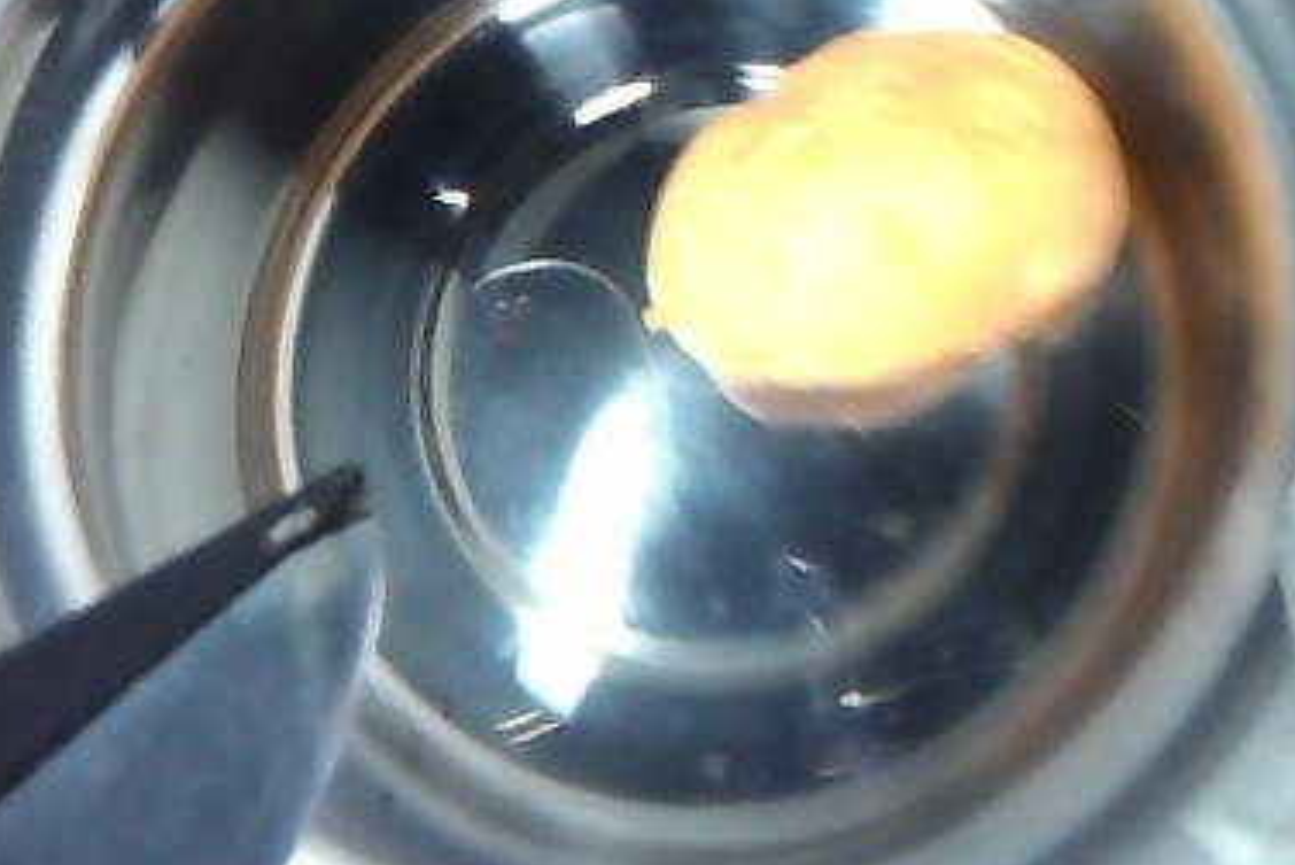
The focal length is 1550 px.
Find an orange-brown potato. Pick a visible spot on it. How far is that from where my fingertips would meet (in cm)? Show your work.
Where the fingertips would meet: pixel (832, 505), depth ≈ 13.4 cm
Orange-brown potato: pixel (883, 222), depth ≈ 26.8 cm
Forward = object depth - fingertip depth = 26.8 - 13.4 = 13.4 cm
Right of the fingertips ≈ 0.9 cm
Down from the fingertips ≈ -2.3 cm
Straight-line distance = √(forward² + right² + down²) = √(13.4² + 0.9² + (-2.3)²) = 13.6 cm
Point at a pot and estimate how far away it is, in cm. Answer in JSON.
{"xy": [36, 249], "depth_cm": 25.6}
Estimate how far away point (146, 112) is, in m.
0.268
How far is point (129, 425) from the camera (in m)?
0.269
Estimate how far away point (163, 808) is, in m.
0.082
